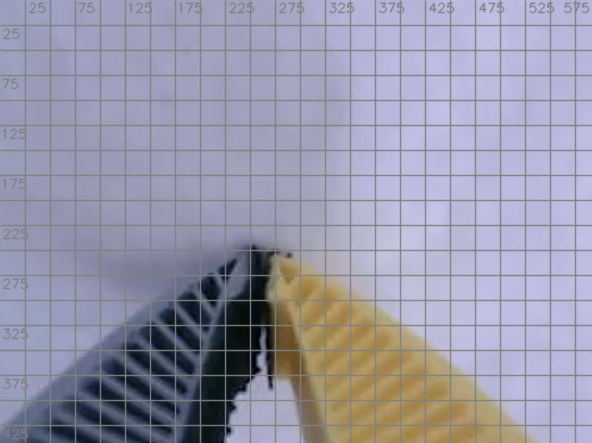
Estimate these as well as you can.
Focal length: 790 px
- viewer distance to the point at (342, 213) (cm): 12
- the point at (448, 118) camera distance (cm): 12
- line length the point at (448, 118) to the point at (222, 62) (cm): 3
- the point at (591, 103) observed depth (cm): 12
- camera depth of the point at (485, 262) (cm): 12
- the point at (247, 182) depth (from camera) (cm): 12
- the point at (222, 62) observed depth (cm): 11
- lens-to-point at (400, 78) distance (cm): 11
